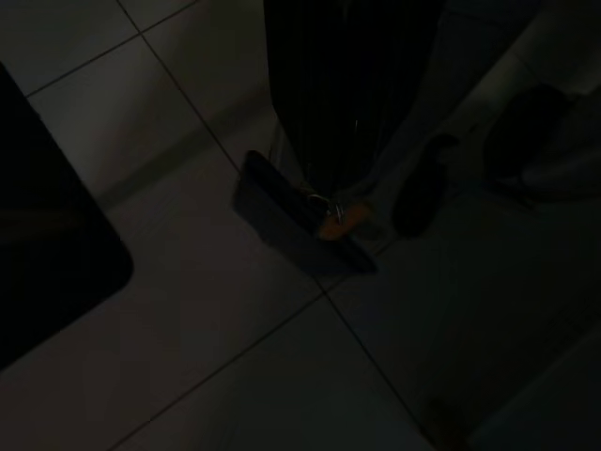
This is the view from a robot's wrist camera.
Judge whether pixel (130, 203) lies more than 500 millimeters away from the camera.
(1) Yes
(2) No
Answer: (1)
Is pixel (98, 49) less than 480 millimeters out from the lens?
(1) No
(2) Yes
Answer: (1)
How far back from the lens is pixel (214, 127)?
(1) 686 millimeters
(2) 471 millimeters
(3) 1001 millimeters
(4) 1459 millimeters
Answer: (1)
Guess how far pixel (170, 20) is from the lens.
(1) 398 millimeters
(2) 717 millimeters
Answer: (2)
i need the depth for pixel (188, 151)
(1) 1187 millimeters
(2) 678 millimeters
Answer: (2)
Less than 1000 millimeters between the lens and pixel (193, 396)?
(1) Yes
(2) No
Answer: (1)
How far is pixel (169, 143) from me, looking through this camera?
(1) 372 millimeters
(2) 1241 millimeters
(3) 680 millimeters
Answer: (3)
